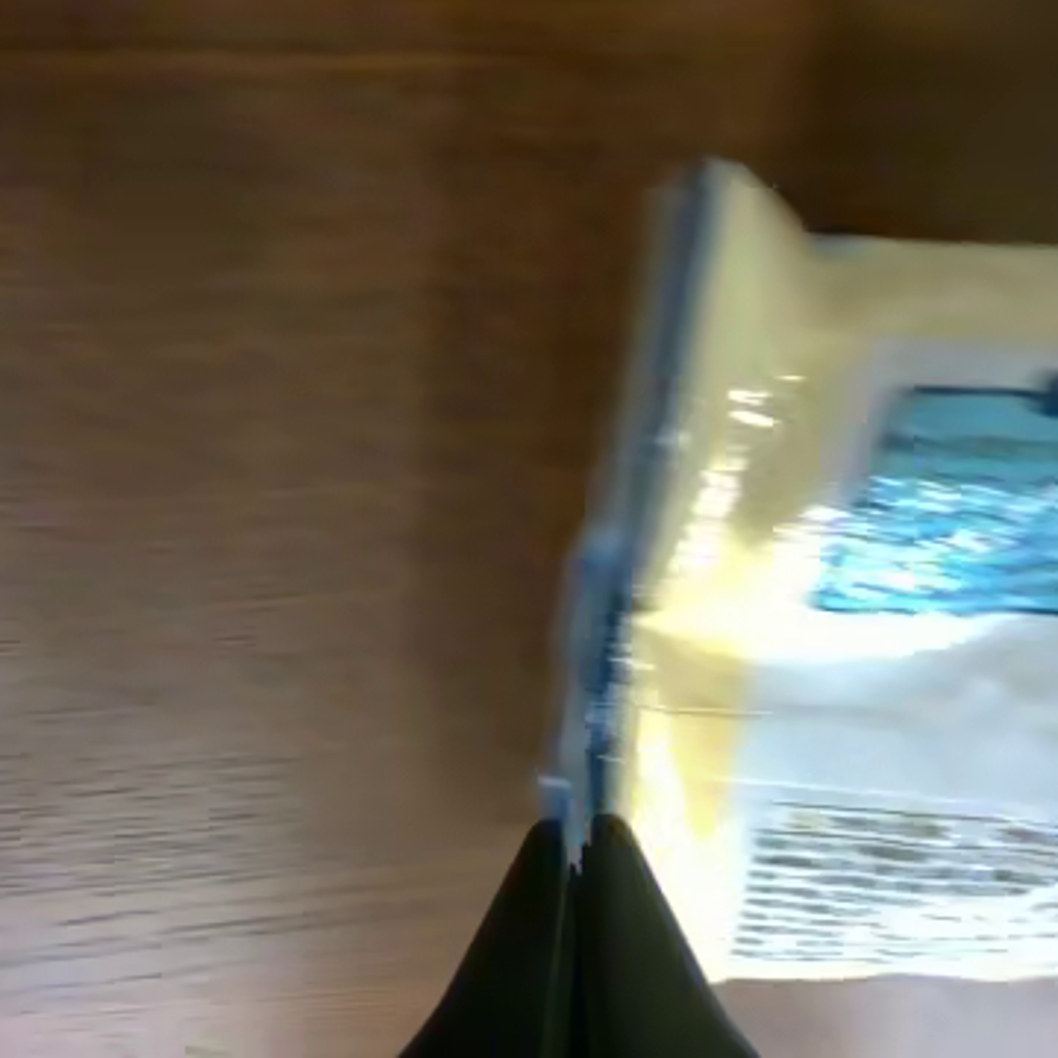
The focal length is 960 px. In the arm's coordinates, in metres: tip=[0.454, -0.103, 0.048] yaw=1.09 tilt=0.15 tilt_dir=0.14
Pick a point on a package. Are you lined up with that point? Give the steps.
Package: pixel (1056, 677)
Where the gripper would land: (550, 565)
Error right in the image ≈ 0.064 m
Error up in the image ≈ -0.002 m
Image right, in the arm's axes = (cos(yaw), sin(yaw)) = (cos(1.09), sin(1.09)) = (0.462, 0.887)
Image up, in the arm's axes = (-sin(yaw), cos(yaw)) = (-0.887, 0.462)
Move = error right · image right + error up · image up = 0.064 · (0.462, 0.887) + (-0.002) · (-0.887, 0.462) = (0.031, 0.056) m
Goal = tip + move = (0.454, -0.103) + (0.031, 0.056) = (0.485, -0.047) m
Length of the move = √(0.031² + 0.056²) = 0.064 m
Lined up (within 0.02 m)? 0.064 ≥ 0.02, so no
